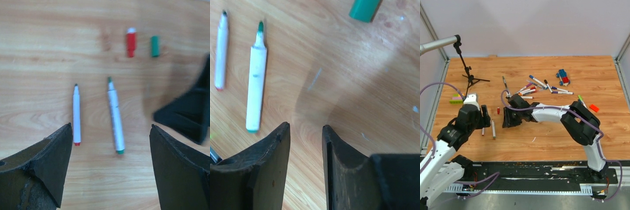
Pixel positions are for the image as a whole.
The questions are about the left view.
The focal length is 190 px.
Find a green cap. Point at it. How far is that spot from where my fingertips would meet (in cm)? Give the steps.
Where the fingertips would meet: pixel (111, 129), depth ≈ 14.9 cm
Green cap: pixel (155, 46), depth ≈ 28.2 cm
Forward = object depth - fingertip depth = 28.2 - 14.9 = 13.3 cm
Right of the fingertips ≈ 6.4 cm
Down from the fingertips ≈ -10.8 cm
Straight-line distance = √(forward² + right² + down²) = √(13.3² + 6.4² + (-10.8)²) = 18.3 cm
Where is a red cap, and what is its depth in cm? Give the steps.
Pixel: (131, 42)
Edge pixels: (131, 27), (131, 57)
Apparent size = 57 - 27 = 30 px
True size ≈ 4.2 cm
Distance from the camera = focal length × true size / apparent size = 190 × 4.2 / 30 = 26.6 cm
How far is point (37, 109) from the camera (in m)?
0.26
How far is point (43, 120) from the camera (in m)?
0.26
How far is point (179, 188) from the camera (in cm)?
8.5
